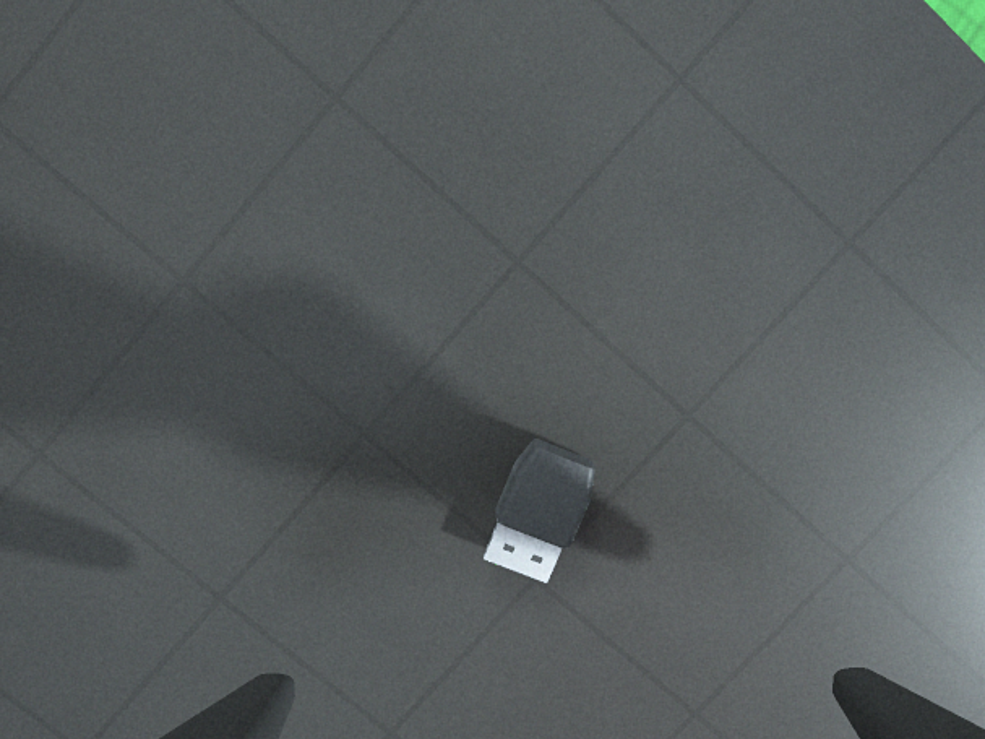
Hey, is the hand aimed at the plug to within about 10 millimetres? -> No.
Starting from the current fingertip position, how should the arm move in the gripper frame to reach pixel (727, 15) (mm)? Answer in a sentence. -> I can touch pixel (727, 15) with my fingertips by moving 32 millimetres to the right, 123 millimetres up and 31 millimetres forward.
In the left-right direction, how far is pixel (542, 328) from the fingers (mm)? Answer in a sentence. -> Centering the tool tip on pixel (542, 328) calls for a sideways translation of 3 millimetres to the left.
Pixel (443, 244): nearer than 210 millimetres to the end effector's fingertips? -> Yes.
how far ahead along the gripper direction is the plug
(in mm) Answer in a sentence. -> The approach depth from the fingertips to the plug is about 20 millimetres.
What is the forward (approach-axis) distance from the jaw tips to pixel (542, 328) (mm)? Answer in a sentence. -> The fingertips would draw even with pixel (542, 328) after a forward move of 30 millimetres.
